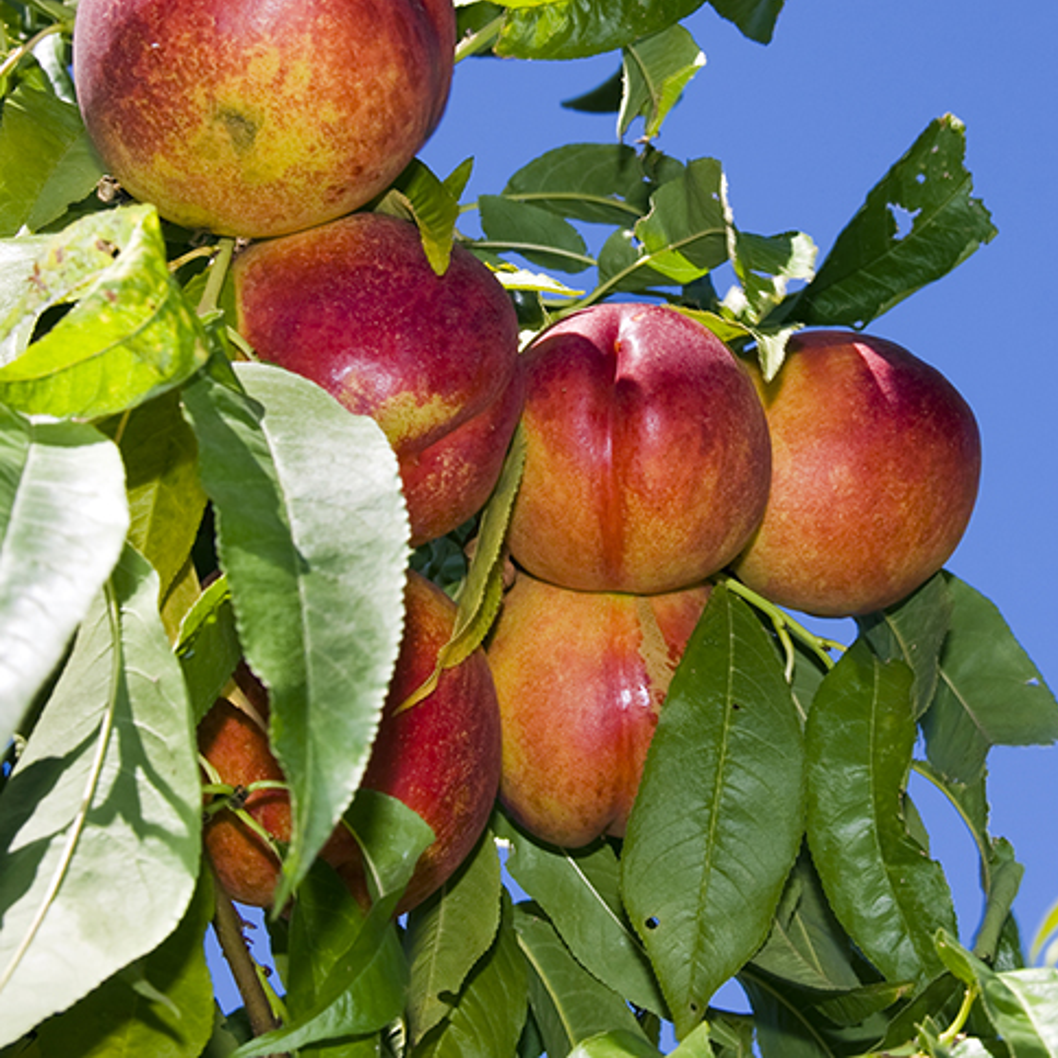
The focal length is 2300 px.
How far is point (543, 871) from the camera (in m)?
0.61
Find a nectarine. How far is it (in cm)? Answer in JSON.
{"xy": [261, 40], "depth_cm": 48.6}
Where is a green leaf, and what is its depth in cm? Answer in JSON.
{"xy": [309, 578], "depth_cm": 39.7}
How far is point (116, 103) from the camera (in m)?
0.50
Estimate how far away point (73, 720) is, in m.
0.43
